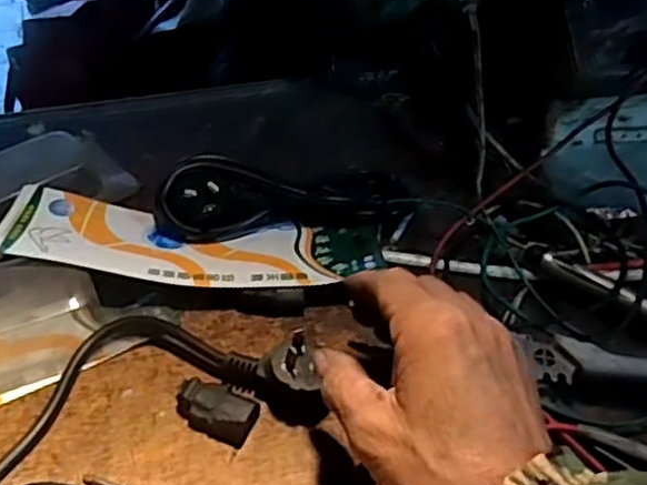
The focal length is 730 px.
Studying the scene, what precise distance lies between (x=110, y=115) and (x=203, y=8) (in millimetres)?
1127

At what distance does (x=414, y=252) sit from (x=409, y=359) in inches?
7.74

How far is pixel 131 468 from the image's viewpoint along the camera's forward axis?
37.7 cm

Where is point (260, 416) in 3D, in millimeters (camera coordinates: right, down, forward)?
(-35, 95, 402)

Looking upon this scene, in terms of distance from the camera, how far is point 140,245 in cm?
47.5

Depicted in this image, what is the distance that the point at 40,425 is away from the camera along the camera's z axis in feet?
1.295

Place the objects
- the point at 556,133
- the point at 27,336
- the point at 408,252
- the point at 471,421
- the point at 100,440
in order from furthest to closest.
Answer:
the point at 556,133 → the point at 408,252 → the point at 27,336 → the point at 100,440 → the point at 471,421

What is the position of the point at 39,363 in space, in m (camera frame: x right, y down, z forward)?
(-0.167, 0.071, 0.422)

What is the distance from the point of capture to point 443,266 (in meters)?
0.481

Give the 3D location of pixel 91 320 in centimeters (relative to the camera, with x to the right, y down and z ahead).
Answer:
(-14.6, 4.9, 45.2)

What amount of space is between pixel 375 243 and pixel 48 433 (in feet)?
0.756

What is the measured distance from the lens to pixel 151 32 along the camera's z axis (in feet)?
6.052

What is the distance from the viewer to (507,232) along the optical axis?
51.4 centimetres

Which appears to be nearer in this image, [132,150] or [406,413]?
[406,413]

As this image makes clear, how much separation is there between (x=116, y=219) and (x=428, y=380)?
0.921 feet

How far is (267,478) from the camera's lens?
0.375 metres

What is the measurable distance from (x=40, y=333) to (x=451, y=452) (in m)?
0.269

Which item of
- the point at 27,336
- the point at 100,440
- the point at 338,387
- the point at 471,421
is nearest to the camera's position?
the point at 471,421

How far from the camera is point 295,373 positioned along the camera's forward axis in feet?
1.273

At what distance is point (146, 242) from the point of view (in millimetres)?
483

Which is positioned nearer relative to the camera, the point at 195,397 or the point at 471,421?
the point at 471,421

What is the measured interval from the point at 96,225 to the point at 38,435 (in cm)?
15.0

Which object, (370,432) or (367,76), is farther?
(367,76)
